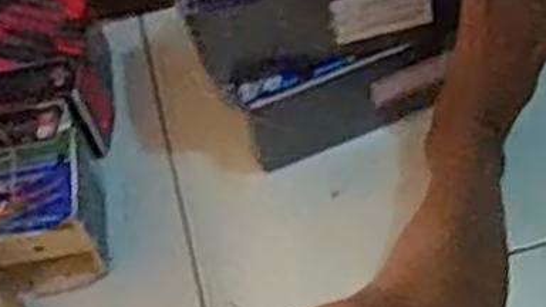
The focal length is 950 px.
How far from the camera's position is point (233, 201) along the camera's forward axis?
2.933 ft

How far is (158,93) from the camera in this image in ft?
3.171

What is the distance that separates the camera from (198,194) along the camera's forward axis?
0.902 metres

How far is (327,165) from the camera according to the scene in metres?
0.899

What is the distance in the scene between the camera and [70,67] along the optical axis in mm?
880

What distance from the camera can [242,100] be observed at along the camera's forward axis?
837 mm

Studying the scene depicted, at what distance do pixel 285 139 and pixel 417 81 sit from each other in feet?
0.434

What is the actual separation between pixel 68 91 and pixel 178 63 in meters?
0.152

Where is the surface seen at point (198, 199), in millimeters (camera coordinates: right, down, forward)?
(-69, 43, 898)

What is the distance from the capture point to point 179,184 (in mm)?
908

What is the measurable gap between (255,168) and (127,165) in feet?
0.396

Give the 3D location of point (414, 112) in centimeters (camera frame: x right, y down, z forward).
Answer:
(13.3, -3.8, 88.7)

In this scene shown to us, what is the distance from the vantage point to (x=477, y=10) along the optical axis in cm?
75.5

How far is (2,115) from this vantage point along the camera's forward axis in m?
0.856

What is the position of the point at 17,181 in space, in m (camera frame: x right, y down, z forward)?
(-0.209, 0.024, 0.811)

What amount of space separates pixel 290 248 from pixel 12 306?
245 mm
